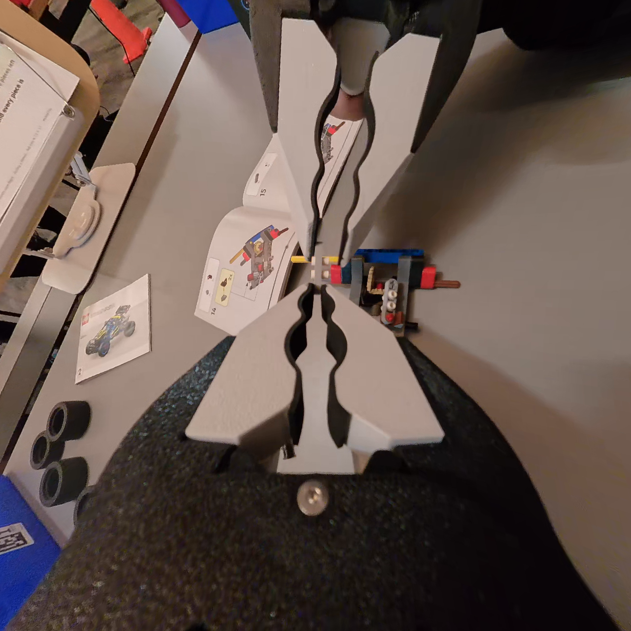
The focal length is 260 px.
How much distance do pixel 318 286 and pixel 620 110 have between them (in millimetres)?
221

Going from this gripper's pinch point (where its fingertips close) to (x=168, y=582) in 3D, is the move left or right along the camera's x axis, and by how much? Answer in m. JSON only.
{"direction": "left", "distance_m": 0.022}

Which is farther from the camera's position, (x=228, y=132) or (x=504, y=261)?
(x=228, y=132)

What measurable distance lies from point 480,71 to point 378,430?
292 millimetres

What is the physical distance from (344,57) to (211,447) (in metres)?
0.182

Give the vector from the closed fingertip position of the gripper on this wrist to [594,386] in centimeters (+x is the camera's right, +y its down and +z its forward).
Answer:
(14.7, 5.2, -1.3)

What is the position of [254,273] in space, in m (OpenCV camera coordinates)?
(-0.056, -0.038, 0.241)

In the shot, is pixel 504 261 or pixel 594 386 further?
pixel 504 261

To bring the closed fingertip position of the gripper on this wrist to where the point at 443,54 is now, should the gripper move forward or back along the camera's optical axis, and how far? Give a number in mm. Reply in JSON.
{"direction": "back", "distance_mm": 43}

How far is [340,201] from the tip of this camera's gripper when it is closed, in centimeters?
12.6

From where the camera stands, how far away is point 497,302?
168 millimetres

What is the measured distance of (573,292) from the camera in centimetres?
15.3

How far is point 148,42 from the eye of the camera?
7.845ft

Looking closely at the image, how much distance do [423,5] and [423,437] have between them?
0.523 ft

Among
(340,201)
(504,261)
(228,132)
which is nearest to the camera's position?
(504,261)

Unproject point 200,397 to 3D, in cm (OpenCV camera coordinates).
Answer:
(-3.2, 2.3, 7.4)

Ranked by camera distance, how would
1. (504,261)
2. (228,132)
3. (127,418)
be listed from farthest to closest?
(228,132) → (127,418) → (504,261)

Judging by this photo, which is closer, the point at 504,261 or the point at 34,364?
the point at 504,261

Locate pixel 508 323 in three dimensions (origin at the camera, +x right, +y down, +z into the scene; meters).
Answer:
(0.119, 0.005, 0.163)

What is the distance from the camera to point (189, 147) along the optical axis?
37.0cm

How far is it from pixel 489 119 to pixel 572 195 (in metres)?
0.086

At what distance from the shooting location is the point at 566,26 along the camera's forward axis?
16.7cm

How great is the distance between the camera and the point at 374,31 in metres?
0.124

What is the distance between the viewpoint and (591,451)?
5.28 inches

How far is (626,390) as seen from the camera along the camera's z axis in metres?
0.134

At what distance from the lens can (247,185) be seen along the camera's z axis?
0.288 meters

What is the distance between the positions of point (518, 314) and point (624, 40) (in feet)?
0.644
